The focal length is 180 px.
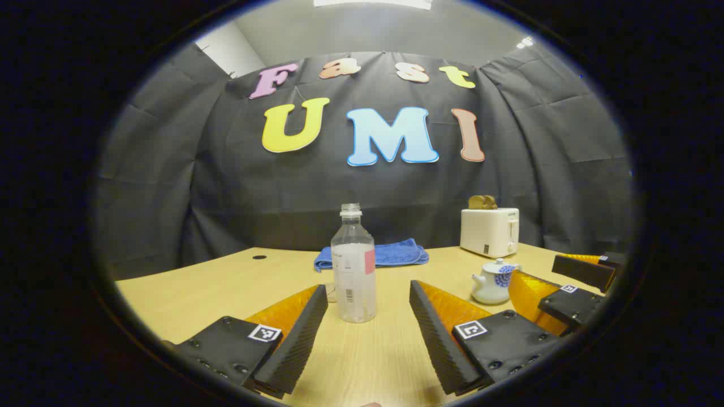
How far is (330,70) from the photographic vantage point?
0.72 meters

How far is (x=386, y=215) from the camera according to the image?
2.209 ft

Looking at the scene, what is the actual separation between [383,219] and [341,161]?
11.84 inches

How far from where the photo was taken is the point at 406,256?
0.57 m

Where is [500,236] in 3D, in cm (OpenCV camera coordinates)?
(40.4, 10.0, 41.2)

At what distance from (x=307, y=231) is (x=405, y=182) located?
1.442 ft

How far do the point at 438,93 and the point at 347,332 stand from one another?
1098 mm

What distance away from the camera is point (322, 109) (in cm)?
70.0

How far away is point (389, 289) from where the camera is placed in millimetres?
372

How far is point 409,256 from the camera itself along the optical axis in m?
0.57

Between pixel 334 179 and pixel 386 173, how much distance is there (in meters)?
0.20

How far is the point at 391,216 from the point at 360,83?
75.8 cm

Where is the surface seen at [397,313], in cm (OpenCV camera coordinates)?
(6.1, 21.7, 26.7)

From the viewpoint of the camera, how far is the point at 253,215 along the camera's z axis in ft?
2.22

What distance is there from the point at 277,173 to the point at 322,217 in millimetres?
288

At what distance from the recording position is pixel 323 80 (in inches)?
28.18

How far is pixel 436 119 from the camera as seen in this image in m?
0.70

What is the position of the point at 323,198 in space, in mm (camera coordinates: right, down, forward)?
(-153, -37, 677)
